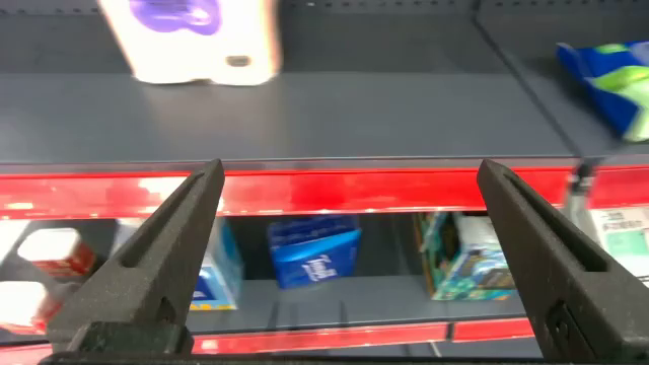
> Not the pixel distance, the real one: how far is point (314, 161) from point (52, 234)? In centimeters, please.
Looks like 63 centimeters.
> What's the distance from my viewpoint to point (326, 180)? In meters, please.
Around 0.28 meters.
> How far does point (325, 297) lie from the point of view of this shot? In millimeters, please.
About 624 millimeters from the camera.
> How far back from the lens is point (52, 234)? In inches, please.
Somewhere near 25 inches.
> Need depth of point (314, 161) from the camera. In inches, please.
Somewhere near 11 inches.
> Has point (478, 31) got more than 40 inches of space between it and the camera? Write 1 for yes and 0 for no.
0
